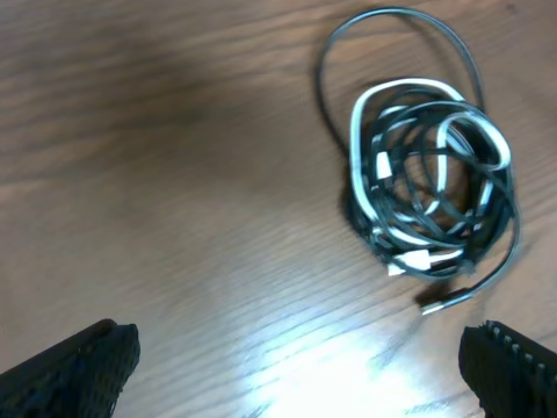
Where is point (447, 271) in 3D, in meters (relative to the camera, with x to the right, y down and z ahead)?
(0.112, 0.041, 0.242)

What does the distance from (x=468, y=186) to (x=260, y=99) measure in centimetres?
16.4

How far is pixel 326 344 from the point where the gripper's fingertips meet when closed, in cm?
16.7

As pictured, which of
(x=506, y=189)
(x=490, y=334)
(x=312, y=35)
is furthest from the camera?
(x=312, y=35)

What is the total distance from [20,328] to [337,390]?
0.199 meters

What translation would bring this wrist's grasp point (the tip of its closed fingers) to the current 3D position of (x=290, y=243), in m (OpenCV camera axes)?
(0.003, -0.011, 0.158)

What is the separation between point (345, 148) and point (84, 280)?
188 mm

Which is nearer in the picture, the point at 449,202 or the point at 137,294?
the point at 137,294

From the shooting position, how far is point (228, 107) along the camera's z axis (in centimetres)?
25.6

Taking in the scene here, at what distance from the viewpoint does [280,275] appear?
25.0 cm

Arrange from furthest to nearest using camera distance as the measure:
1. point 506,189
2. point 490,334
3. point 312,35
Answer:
1. point 312,35
2. point 506,189
3. point 490,334

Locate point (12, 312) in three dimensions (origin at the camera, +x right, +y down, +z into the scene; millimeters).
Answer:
(-157, 61, 231)

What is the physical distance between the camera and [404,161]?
9.83 inches

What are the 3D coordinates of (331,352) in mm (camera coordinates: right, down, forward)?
(36, 96, 250)

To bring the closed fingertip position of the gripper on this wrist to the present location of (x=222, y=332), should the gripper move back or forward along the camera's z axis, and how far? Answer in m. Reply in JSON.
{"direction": "forward", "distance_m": 0.148}

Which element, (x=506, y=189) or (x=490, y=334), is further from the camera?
(x=506, y=189)

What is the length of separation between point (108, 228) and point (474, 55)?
29.2cm

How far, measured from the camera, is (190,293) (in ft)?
0.797

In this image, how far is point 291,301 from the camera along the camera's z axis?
25.0 cm

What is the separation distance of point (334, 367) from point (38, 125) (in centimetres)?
24.3

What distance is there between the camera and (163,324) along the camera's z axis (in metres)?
0.240

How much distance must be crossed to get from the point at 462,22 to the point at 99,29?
26.3cm

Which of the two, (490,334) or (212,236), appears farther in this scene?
(212,236)

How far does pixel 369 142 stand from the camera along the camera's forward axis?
243 mm

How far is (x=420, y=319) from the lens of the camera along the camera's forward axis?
259 mm

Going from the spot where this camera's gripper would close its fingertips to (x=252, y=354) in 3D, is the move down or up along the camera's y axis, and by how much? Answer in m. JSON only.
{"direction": "down", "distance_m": 0.060}

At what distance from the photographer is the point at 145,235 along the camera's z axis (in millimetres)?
243
